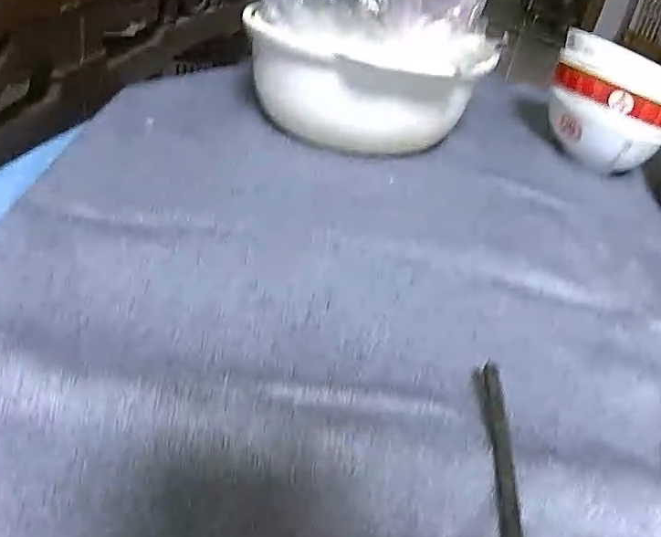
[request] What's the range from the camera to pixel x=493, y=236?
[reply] 13.1 in
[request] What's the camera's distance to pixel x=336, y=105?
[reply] 14.0 in
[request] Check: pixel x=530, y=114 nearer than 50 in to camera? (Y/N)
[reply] Y
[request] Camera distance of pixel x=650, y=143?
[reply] 16.1 in
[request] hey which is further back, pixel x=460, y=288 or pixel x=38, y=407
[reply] Pixel x=460, y=288
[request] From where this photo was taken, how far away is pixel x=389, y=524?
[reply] 7.0 in
